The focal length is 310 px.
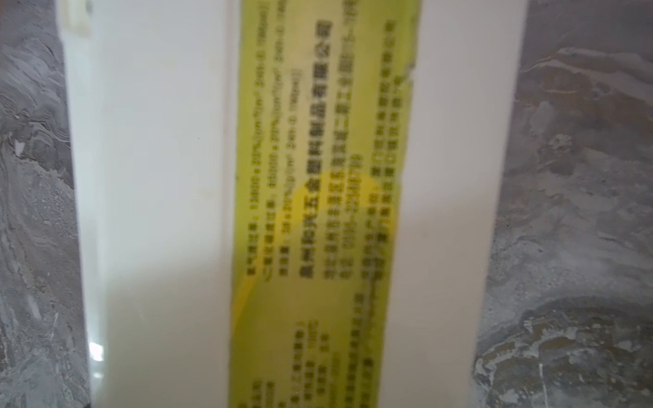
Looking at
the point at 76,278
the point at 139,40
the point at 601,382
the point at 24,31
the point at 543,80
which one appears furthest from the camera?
the point at 24,31

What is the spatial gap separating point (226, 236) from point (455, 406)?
0.183 ft

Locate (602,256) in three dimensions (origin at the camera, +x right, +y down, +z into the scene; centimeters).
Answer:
(13.5, 2.6, 18.7)

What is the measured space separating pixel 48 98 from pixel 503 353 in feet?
1.56

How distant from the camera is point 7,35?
1.135ft

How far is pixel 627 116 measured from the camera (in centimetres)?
19.2

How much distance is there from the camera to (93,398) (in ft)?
0.16

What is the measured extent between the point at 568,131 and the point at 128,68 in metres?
0.22

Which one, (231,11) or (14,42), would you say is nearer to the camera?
(231,11)

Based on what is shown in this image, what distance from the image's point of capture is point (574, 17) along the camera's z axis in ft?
0.67

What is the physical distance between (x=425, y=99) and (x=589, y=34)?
193 millimetres

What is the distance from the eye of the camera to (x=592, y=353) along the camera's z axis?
183mm

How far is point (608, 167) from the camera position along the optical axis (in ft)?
0.63

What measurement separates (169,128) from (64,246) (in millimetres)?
348

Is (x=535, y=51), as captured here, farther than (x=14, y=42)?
No

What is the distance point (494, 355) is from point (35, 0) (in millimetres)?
571

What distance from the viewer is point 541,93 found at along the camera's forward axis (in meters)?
0.20

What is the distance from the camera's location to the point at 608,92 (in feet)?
0.64

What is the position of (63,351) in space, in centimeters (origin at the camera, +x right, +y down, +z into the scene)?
(-27.3, 14.4, 27.0)

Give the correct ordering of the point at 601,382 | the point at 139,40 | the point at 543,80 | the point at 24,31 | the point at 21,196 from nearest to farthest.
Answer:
the point at 139,40, the point at 601,382, the point at 543,80, the point at 21,196, the point at 24,31

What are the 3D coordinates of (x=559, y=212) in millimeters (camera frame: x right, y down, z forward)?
(120, 6, 193)

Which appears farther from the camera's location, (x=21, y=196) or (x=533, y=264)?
(x=21, y=196)

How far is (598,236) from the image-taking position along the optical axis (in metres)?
0.19
